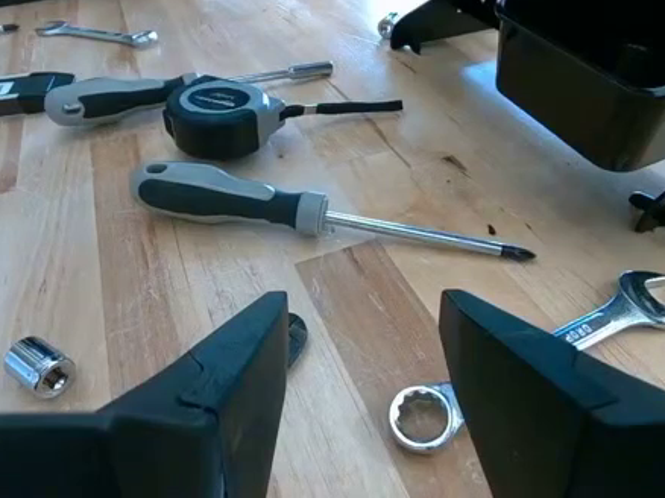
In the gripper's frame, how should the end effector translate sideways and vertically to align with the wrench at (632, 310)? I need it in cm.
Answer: right: 11.5 centimetres and down: 4.6 centimetres
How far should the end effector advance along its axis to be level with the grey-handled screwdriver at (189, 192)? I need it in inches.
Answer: roughly 5.3 inches
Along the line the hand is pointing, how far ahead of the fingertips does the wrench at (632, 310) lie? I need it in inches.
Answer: roughly 3.1 inches
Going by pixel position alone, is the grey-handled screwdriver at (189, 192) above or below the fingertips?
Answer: above
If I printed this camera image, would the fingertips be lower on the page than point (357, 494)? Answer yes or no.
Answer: no
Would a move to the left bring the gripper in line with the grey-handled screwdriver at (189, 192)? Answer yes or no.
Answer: yes
